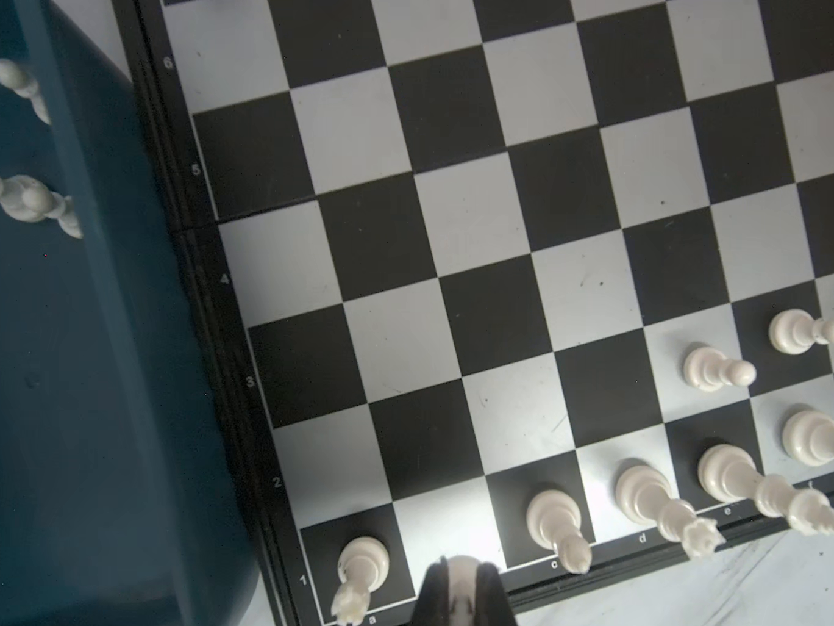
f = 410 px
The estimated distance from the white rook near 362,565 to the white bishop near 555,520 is 69 millimeters.
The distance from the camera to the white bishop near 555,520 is 144 millimeters.
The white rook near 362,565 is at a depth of 143 millimeters.
